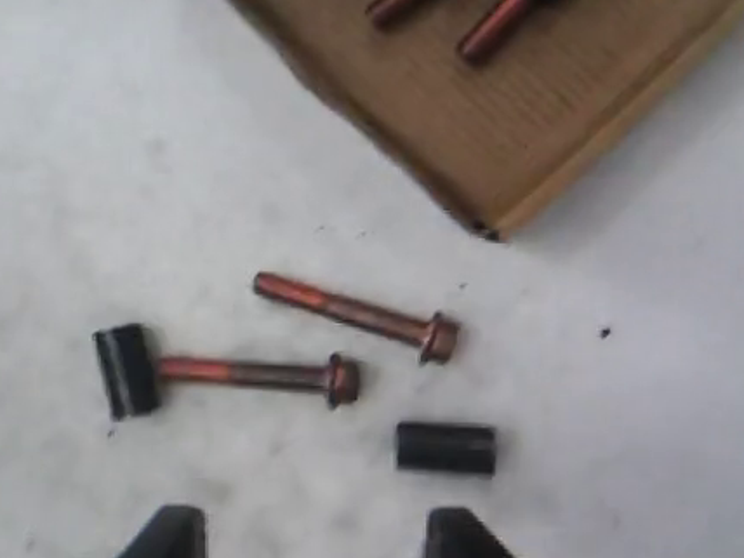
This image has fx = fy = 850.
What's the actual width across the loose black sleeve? I'd say 1.7 cm.
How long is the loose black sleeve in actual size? I make the loose black sleeve about 3.3 cm.
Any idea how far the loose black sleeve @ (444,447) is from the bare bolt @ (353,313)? Best guess: 5.5 cm.
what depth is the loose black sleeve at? Maybe 29.1 cm.
